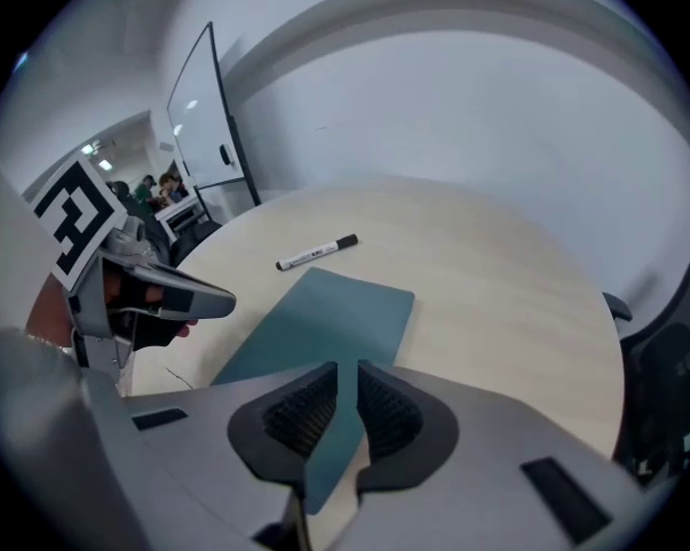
In this image, the depth of the spot at (484,214) is roughly 388 millimeters.
In this image, the depth of the spot at (429,152) is roughly 599 millimeters.
In this image, the depth of the spot at (443,309) is roughly 198 millimeters.
In this image, the depth of the spot at (287,360) is roughly 168 millimeters.
In this image, the depth of the spot at (446,231) is roughly 332 millimeters.
